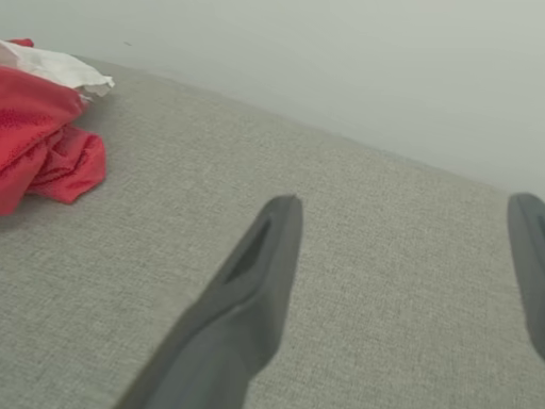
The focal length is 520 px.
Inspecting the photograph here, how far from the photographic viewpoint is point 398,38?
1.946 feet

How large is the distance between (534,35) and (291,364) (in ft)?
1.542

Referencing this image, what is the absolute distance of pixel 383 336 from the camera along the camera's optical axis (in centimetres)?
28.7

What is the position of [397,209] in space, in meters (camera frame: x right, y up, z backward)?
(0.093, -0.004, -0.389)

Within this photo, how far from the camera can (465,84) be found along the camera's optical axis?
23.21 inches

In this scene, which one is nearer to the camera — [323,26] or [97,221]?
[97,221]

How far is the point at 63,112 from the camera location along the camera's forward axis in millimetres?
348

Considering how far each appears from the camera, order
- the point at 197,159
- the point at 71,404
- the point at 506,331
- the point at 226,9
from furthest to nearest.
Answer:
the point at 226,9 > the point at 197,159 > the point at 506,331 > the point at 71,404

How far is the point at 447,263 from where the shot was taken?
34.1 cm

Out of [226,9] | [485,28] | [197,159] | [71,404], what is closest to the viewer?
[71,404]

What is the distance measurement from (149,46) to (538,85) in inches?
19.58

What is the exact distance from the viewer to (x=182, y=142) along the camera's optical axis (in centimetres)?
42.6

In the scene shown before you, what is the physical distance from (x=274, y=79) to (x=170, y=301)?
0.445 meters

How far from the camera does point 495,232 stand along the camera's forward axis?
0.381 m

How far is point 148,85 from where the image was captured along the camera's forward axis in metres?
0.510

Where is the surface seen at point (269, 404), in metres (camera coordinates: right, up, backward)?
(0.000, -0.092, -0.253)

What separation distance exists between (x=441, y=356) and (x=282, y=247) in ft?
0.720

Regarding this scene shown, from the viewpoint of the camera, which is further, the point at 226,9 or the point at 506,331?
the point at 226,9

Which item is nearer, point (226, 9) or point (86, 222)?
point (86, 222)

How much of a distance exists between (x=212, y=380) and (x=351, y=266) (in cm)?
26.0

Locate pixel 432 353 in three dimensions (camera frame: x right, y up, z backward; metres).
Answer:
(0.086, -0.083, -0.279)

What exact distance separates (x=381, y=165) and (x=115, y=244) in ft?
0.723

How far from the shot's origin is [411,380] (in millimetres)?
266
